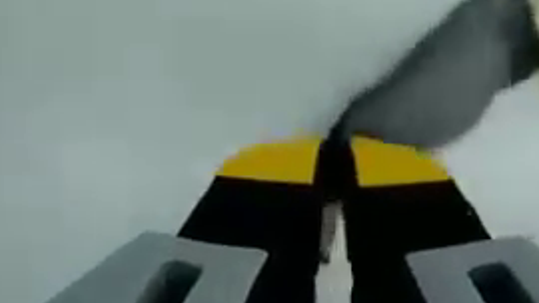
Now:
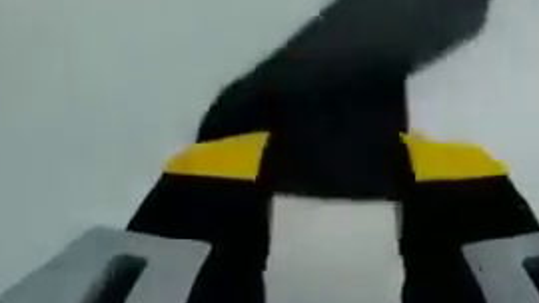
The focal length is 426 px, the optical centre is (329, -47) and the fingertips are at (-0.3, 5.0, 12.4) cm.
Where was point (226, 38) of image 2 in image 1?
[238, 45]
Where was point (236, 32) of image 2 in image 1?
[253, 45]
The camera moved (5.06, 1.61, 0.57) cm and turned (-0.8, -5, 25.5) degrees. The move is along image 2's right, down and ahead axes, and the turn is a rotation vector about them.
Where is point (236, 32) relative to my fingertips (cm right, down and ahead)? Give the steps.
Same point in image 1: (253, 45)
Lens distortion: small
Without the rotation = (253, 45) rotated by (0.8, 5, -25.5) degrees = (335, 54)
Shift in x = 335 - 236 = 99 px
Pixels from centre = 335 - 329 = 6 px
Depth = (focal length × move right - pixels from centre × move ahead) / shift = (426 × 5.06 - 6 × 0.57) / 99 = (2155.56 - 3.42) / 99 = 2152.14 / 99 = 21.7 cm
Right of the camera ≈ -4.9 cm
Down from the camera ≈ 4.2 cm
Offset = (right, down, depth) - fingertips = (-4.9, 4.2, 21.7) - (-0.3, 5.0, 12.4) = (-4.6, -0.8, 9.3) cm
Between the fingers? no
